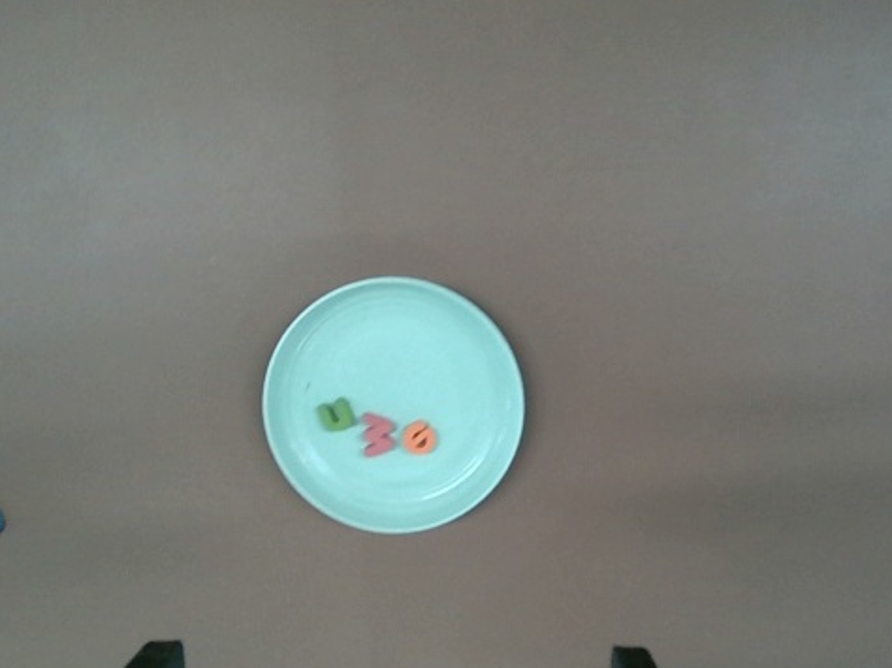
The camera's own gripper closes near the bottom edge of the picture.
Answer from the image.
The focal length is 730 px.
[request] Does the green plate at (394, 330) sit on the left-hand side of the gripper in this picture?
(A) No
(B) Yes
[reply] B
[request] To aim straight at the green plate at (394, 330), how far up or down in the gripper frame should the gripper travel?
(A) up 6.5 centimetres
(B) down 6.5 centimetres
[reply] A
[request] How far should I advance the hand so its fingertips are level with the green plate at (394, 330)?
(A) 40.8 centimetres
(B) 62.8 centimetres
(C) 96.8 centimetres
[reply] A
